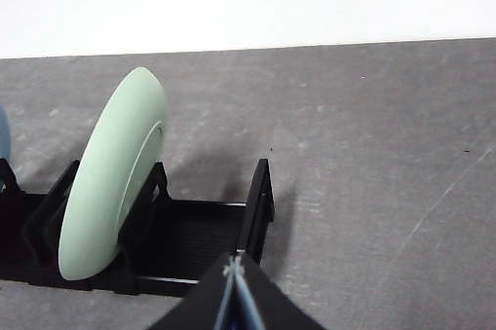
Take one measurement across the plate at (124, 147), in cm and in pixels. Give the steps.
Real span ≈ 18.0 cm
Edges: (67, 278), (154, 76)
Apparent span = sqrt((154 - 67)^2 + (278 - 76)^2) = 220 px
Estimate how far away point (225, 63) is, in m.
0.764
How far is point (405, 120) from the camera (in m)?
0.570
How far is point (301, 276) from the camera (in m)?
0.415
